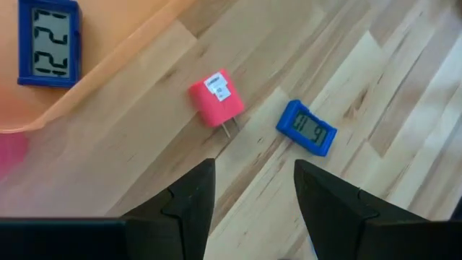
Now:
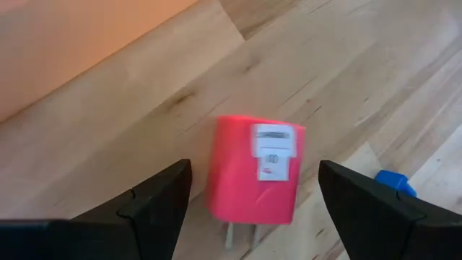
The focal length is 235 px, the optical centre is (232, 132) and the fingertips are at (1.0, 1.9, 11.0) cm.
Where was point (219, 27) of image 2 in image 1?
[181, 35]
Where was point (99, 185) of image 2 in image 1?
[139, 129]
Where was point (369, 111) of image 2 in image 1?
[277, 68]
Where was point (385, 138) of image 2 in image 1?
[290, 82]
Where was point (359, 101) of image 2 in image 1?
[270, 63]
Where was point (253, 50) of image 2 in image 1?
[202, 44]
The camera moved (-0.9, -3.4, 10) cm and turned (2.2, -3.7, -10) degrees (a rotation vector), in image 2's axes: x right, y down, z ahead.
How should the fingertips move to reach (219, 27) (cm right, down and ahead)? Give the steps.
In image 1: (181, 35)
Lens distortion: small, but there's too little parallax to triangulate reliably
Estimated depth ≈ 10.6 cm
Right of the camera = (x - centre x) * depth / focal length = (219 - 232) * 10.6 / 235 = -0.6 cm
Down from the camera = (y - centre y) * depth / focal length = (27 - 132) * 10.6 / 235 = -4.7 cm
From the fingertips = (right, down, depth) - fingertips = (-0.6, -4.7, 10.6) - (1.0, 1.9, 11.0) = (-1.6, -6.6, -0.4) cm
Between the fingers? no
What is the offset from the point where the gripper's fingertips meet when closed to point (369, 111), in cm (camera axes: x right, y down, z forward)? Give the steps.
In image 1: (277, 68)
Lens distortion: small
Without the rotation = (277, 68) rotated by (-2.2, 3.7, 10) degrees = (302, 87)
Disparity in x = 302 - 369 = -67 px
Pixels from centre = 302 - 232 = 70 px
Depth = (focal length * move right - pixels from centre * move ahead) / disparity = (235 * (-0.9) - 70 * 10) / (-67) = (-211.5 - 700) / (-67) = -911.5 / (-67) = 13.6 cm
Right of the camera = (x - centre x) * depth / focal length = (369 - 232) * 13.6 / 235 = 7.9 cm
Down from the camera = (y - centre y) * depth / focal length = (111 - 132) * 13.6 / 235 = -1.2 cm
From the fingertips = (right, down, depth) - fingertips = (7.9, -1.2, 13.6) - (1.0, 1.9, 11.0) = (6.9, -3.1, 2.6) cm
Between the fingers? no
